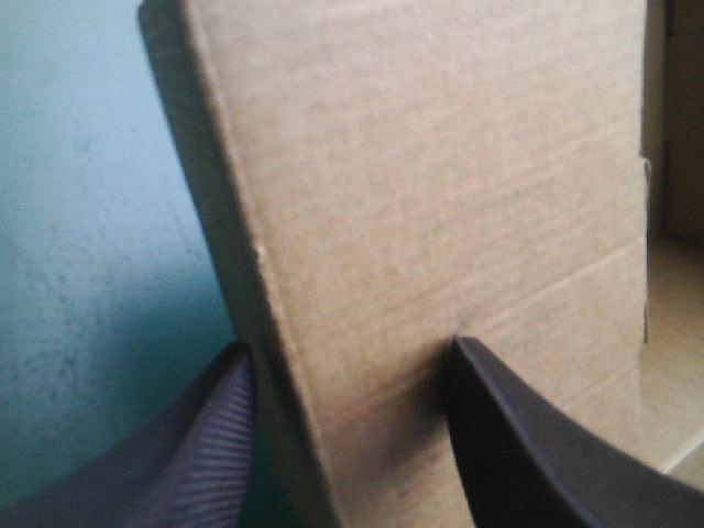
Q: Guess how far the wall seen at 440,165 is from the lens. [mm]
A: Approx. 109 mm.
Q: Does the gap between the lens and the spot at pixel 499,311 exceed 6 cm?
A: Yep.
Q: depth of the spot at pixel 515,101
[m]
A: Approx. 0.114 m.
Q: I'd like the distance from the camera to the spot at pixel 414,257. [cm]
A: Approx. 11.1 cm.
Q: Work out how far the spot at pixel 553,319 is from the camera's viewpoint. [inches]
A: Approx. 5.3 in.
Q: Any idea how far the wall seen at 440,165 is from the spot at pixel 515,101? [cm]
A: Approx. 2.2 cm.
